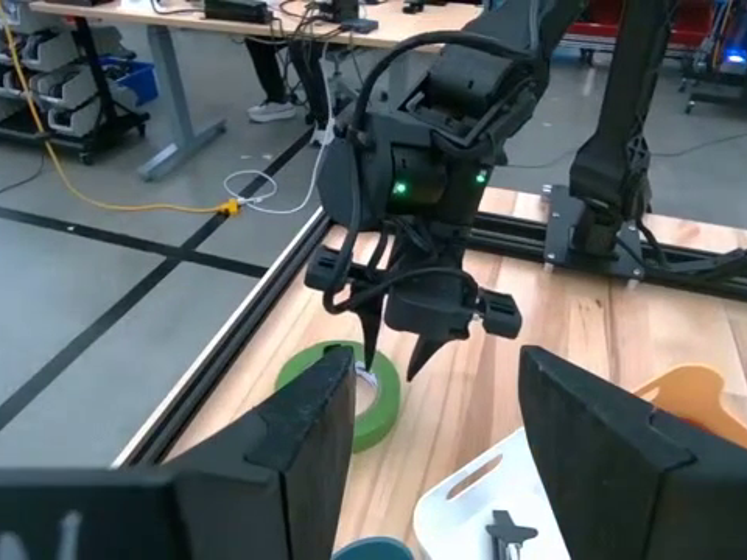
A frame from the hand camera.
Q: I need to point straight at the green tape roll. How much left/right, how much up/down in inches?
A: 1.1in left and 8.5in down
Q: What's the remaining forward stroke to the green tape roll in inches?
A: 11.3in
